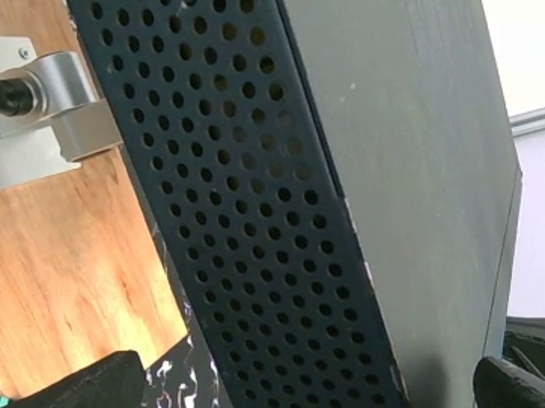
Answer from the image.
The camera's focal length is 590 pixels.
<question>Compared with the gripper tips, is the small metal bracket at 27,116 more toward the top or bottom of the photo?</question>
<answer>The small metal bracket at 27,116 is nearer the top of the photo than the gripper tips.</answer>
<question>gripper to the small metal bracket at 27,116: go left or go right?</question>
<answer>The small metal bracket at 27,116? left.</answer>
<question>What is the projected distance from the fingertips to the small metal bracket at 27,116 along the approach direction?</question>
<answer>About 25.0 cm.</answer>
